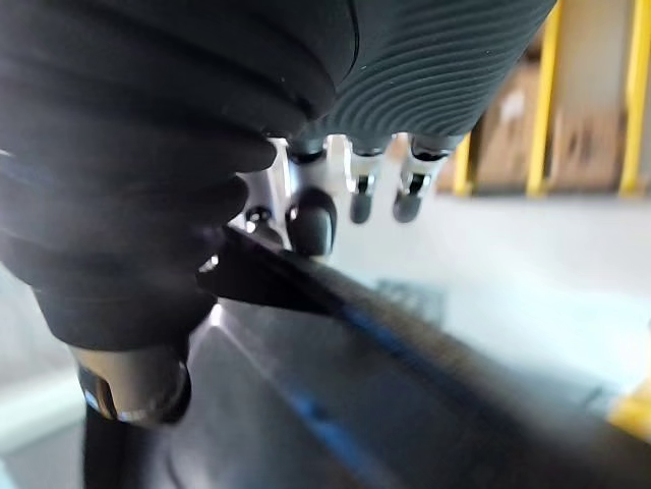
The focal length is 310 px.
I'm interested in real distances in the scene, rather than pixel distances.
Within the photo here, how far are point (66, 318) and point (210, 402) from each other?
0.062 metres

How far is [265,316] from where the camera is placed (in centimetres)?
11.9

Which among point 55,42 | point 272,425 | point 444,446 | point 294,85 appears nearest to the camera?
point 55,42

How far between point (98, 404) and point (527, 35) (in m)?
0.145

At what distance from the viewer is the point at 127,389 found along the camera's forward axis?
0.088m

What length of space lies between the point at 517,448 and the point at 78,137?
0.343ft

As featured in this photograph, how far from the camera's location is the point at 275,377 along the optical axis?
115mm

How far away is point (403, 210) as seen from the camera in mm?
163

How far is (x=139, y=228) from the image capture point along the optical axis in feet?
0.197

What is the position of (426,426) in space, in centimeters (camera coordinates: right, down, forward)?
(3.0, 4.7, 8.5)

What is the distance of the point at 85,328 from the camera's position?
0.075 metres

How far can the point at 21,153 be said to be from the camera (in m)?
0.045

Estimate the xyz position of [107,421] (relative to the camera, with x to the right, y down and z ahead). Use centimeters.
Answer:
(-8.2, 6.4, 11.9)

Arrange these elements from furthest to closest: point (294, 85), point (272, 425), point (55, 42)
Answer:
1. point (272, 425)
2. point (294, 85)
3. point (55, 42)

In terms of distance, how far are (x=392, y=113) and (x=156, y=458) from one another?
0.144 m

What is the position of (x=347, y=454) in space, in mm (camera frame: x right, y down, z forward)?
(10, 67, 103)

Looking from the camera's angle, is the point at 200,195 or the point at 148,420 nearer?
the point at 200,195

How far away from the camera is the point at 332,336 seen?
0.106m

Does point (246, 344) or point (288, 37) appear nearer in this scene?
point (288, 37)

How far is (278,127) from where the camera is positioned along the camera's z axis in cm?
6.4

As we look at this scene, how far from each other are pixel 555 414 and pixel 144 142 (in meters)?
0.100

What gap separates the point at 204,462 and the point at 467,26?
0.148 metres

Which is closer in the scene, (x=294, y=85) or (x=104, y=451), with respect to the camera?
(x=294, y=85)
